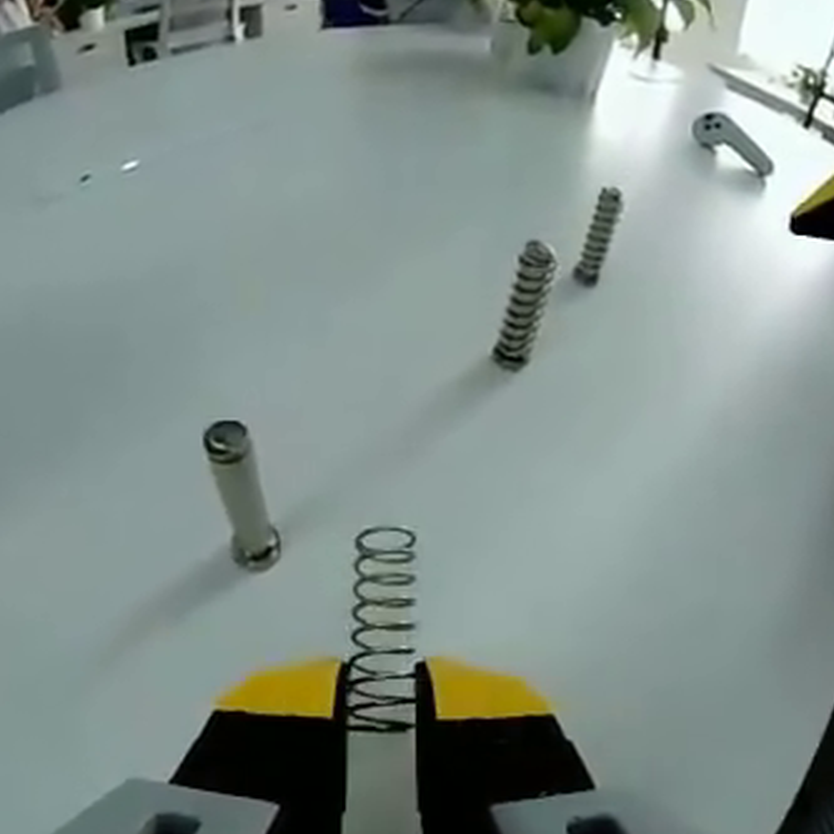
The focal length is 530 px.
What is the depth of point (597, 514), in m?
0.185
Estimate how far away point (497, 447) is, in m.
0.203
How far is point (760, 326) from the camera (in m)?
0.282
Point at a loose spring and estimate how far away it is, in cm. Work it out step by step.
Position in the image: (384, 622)
Endpoints: (351, 629), (414, 629)
Size in the image = 414 - 351 = 63 px
Actual size ≈ 1.9 cm
Depth = focal length × actual size / size in the image = 530 × 1.9 / 63 = 16.0 cm
